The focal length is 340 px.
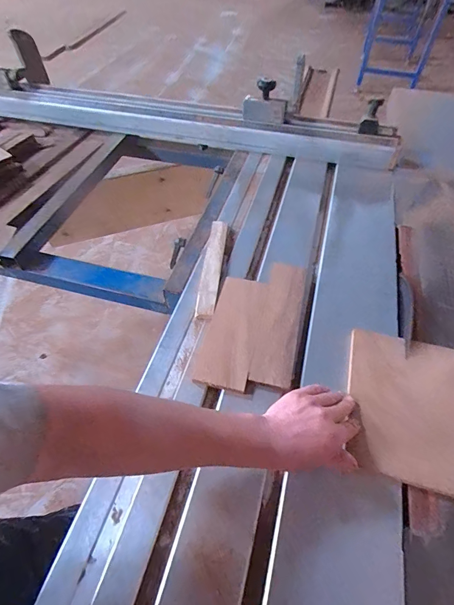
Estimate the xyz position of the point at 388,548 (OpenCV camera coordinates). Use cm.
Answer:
(18.0, 27.4, 37.5)

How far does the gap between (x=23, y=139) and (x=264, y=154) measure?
2.271 ft

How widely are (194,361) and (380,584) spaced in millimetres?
342

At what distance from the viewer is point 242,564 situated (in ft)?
1.222

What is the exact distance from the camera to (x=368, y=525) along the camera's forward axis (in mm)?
386

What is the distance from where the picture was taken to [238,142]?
89.8 centimetres

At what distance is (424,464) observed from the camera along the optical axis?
0.421m

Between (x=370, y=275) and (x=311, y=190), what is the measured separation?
0.282 m

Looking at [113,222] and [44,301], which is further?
[44,301]

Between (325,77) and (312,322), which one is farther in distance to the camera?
(325,77)

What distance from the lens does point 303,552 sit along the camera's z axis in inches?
14.86

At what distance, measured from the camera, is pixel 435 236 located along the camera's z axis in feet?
2.266

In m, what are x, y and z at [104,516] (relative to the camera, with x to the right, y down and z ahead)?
(-0.146, 0.254, 0.400)

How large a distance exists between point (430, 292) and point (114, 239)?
5.187ft

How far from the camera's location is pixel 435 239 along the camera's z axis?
686mm

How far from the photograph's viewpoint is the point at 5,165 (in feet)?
2.703

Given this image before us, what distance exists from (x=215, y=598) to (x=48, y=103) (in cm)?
114.9

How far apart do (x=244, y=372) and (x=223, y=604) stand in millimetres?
261

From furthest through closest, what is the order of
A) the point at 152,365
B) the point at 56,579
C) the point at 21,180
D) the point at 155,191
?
the point at 155,191 → the point at 21,180 → the point at 152,365 → the point at 56,579

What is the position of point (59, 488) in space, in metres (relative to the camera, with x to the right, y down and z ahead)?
(-0.585, 0.648, 1.171)

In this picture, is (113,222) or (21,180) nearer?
(21,180)

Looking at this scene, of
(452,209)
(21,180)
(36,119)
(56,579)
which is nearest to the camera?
(56,579)

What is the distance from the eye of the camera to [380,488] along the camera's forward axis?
40.8 cm
